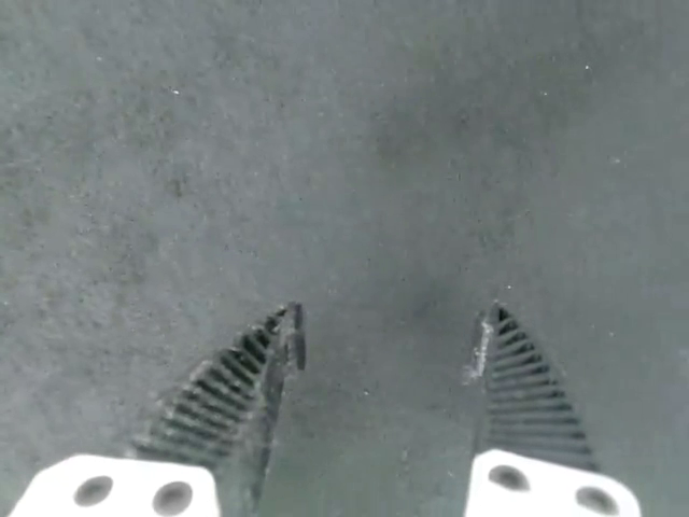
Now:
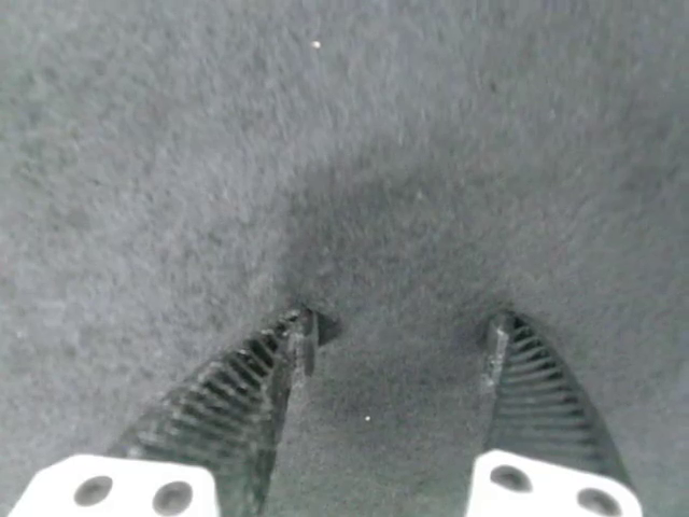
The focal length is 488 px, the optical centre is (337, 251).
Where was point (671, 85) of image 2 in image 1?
[385, 88]
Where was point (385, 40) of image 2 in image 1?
[214, 85]
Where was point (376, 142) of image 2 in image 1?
[222, 144]
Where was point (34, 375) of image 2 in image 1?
[17, 339]
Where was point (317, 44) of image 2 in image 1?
[174, 92]
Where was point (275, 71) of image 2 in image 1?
[153, 110]
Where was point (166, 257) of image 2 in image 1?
[101, 236]
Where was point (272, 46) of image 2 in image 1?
[149, 96]
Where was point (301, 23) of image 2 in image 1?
[163, 82]
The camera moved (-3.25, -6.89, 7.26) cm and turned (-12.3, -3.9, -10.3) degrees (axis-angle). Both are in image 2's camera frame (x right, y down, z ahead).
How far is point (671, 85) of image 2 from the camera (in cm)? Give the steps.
Same point in image 1: (385, 88)
Lens distortion: small
Corrected for the turn = (385, 88) rotated by (12.3, 3.9, 10.3) degrees = (467, -26)
Shift in x = 467 - 671 = -204 px
Pixels from centre = 467 - 337 = 130 px
Depth = (focal length * move right - pixels from centre * move ahead) / shift = (488 * (-3.25) - 130 * 7.26) / (-204) = (-1586 - 943.8) / (-204) = -2529.8 / (-204) = 12.4 cm
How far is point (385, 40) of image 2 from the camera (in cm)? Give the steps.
Same point in image 1: (214, 85)
Lens distortion: small
Corrected for the turn = (214, 85) rotated by (12.3, 3.9, 10.3) degrees = (282, -59)
Shift in x = 282 - 385 = -103 px
Pixels from centre = 282 - 337 = -55 px
Depth = (focal length * move right - pixels from centre * move ahead) / shift = (488 * (-3.25) - (-55) * 7.26) / (-103) = (-1586 - (-399.3)) / (-103) = -1186.7 / (-103) = 11.5 cm
